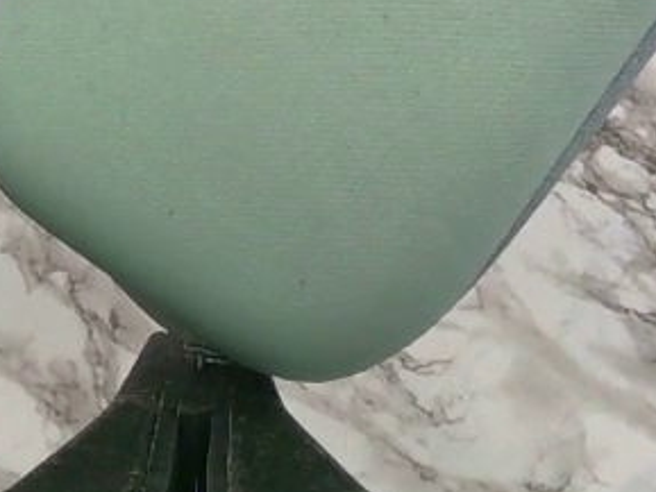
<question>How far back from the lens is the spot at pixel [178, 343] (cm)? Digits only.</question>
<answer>13.6</answer>
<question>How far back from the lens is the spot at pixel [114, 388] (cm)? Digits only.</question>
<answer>44.6</answer>
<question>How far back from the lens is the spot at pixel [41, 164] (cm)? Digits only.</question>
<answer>10.0</answer>
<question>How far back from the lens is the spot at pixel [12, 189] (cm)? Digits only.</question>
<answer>10.4</answer>
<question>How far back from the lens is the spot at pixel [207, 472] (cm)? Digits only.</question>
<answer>8.9</answer>
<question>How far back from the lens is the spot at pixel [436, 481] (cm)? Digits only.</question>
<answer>38.8</answer>
